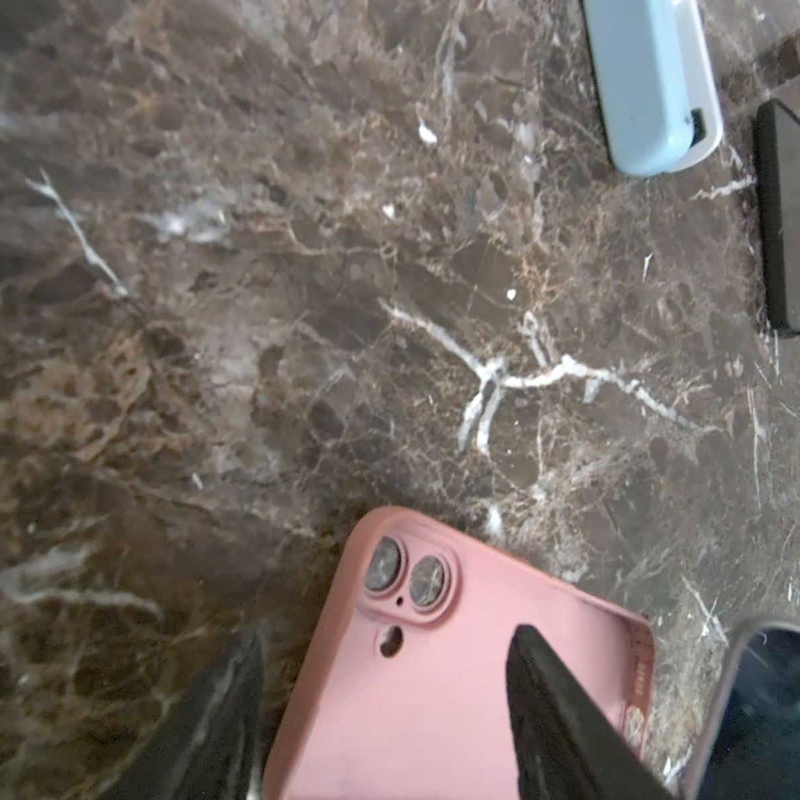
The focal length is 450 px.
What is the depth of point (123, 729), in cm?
8.8
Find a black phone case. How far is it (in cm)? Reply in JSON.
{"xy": [785, 187], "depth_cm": 30.8}
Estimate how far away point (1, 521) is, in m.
0.08
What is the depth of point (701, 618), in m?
0.22
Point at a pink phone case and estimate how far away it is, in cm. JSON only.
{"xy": [394, 726], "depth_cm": 12.0}
